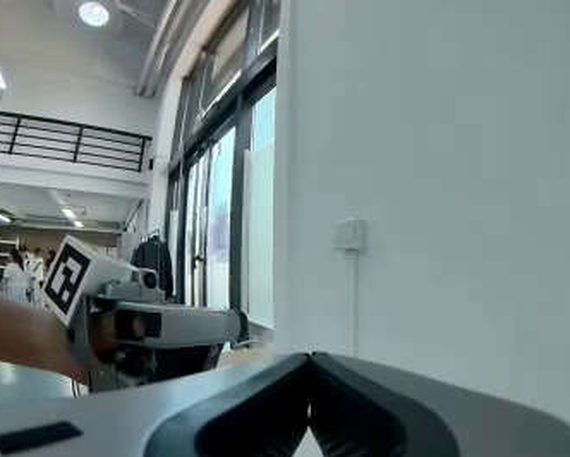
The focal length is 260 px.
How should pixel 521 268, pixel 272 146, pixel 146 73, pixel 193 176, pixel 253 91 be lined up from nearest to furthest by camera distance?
pixel 521 268, pixel 272 146, pixel 253 91, pixel 193 176, pixel 146 73

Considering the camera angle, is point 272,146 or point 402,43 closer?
point 402,43

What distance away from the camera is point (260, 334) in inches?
64.27

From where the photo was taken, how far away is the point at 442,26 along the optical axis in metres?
0.469

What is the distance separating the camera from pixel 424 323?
48.7 centimetres

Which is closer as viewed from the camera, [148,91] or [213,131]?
[213,131]

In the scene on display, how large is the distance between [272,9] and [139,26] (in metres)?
3.085

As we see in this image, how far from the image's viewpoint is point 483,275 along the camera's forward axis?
0.398m

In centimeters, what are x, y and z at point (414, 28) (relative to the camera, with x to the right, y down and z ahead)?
(32.8, -53.6, 53.2)

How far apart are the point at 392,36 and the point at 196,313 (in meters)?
0.809

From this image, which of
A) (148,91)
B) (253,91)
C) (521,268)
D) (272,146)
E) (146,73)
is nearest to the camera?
(521,268)

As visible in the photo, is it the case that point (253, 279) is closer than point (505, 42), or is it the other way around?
point (505, 42)

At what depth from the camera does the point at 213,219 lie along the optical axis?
92.51 inches

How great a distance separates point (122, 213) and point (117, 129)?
5.764 ft

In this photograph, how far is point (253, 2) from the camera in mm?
2163

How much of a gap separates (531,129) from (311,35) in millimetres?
897

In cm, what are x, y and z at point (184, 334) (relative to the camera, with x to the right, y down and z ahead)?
(-7.5, 7.7, 18.1)

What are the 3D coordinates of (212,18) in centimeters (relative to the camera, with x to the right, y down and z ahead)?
(-107.1, -286.0, 297.0)

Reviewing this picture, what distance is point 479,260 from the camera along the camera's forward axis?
1.334ft

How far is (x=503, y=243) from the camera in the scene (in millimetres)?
372

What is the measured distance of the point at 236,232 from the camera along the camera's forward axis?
73.30 inches

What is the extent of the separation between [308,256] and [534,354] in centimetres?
63.8

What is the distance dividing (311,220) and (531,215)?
0.590 meters
